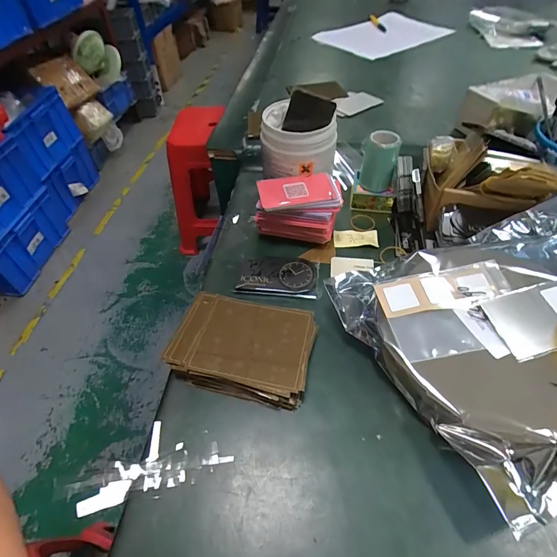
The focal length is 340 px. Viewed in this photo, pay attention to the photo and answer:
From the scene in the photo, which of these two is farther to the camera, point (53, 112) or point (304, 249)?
point (53, 112)

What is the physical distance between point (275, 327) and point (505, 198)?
0.292 m

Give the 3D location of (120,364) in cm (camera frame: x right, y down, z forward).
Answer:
(-52.8, 28.7, 114.6)

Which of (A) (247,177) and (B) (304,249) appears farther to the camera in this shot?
(A) (247,177)

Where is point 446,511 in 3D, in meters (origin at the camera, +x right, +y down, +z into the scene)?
(0.121, 0.169, 0.249)

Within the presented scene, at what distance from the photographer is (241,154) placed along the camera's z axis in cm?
53.9

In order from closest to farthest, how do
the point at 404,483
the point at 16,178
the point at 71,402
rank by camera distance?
the point at 404,483, the point at 71,402, the point at 16,178

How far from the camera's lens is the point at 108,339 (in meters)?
1.207

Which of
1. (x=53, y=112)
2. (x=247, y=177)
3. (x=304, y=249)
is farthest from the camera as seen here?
(x=53, y=112)

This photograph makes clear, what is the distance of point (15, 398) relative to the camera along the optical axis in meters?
1.087

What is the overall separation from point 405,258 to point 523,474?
0.195 metres

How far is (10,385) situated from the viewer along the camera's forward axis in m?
1.113

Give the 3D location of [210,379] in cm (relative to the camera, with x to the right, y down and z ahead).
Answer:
(-6.0, 8.9, 30.2)

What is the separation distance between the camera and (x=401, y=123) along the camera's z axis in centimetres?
71.7

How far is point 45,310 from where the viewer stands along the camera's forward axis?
1.279 m

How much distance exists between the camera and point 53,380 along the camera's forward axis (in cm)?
111.2

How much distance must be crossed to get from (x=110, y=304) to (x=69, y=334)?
166 millimetres

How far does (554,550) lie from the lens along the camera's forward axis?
23.0cm

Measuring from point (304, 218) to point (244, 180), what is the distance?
0.166m

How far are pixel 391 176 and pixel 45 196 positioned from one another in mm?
1487

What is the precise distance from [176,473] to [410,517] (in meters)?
0.177

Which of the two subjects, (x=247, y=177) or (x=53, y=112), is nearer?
(x=247, y=177)

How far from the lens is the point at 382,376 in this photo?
0.313 metres
